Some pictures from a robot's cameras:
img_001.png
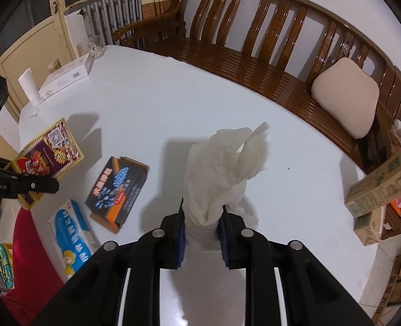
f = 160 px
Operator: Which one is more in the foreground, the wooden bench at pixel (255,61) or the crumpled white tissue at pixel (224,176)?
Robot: crumpled white tissue
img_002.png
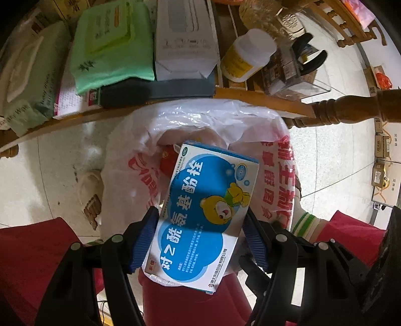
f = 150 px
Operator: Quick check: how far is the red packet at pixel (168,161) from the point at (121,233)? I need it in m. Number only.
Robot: 0.195
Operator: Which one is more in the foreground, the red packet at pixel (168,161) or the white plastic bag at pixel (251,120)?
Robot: white plastic bag
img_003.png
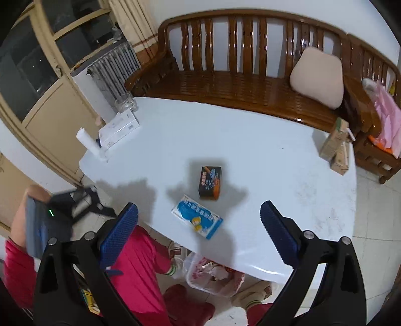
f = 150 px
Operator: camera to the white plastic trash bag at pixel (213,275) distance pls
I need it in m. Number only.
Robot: 0.615
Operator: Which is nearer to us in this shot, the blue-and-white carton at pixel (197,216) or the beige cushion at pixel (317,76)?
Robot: blue-and-white carton
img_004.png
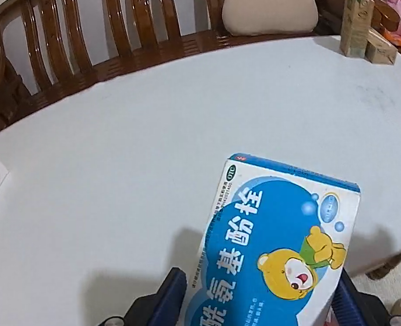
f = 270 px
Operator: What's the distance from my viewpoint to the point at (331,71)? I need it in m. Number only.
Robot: 0.419
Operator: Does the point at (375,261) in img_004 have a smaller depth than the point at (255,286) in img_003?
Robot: Yes.
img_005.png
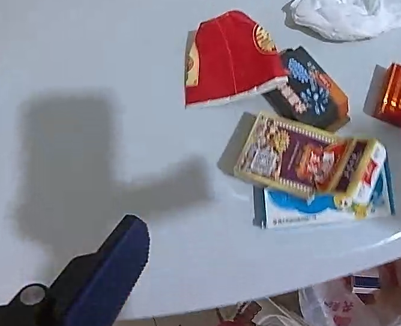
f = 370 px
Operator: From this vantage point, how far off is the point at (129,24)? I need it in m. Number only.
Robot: 0.395
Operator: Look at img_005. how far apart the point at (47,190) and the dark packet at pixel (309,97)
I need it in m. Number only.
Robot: 0.285
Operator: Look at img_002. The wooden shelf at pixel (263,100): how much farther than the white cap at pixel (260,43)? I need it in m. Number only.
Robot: 0.102
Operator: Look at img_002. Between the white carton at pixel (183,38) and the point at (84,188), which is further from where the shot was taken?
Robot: point at (84,188)
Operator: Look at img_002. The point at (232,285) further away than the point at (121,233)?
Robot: Yes.
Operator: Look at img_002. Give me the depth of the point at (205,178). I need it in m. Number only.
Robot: 0.108
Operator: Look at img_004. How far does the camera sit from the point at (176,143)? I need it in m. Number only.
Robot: 0.360
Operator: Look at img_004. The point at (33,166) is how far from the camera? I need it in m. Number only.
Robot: 0.412
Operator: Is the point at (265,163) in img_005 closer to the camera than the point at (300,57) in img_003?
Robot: Yes.
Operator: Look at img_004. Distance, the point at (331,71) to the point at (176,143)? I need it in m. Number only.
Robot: 0.299
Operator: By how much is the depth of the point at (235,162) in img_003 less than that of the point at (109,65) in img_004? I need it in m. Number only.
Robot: 0.780
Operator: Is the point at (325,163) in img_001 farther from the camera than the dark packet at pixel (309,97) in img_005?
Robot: No.
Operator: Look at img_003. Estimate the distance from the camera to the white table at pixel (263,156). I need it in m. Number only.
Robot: 0.419
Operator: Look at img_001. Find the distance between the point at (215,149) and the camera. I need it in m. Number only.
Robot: 0.115
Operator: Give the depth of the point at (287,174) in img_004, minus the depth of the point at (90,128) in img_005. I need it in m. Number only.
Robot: -0.271
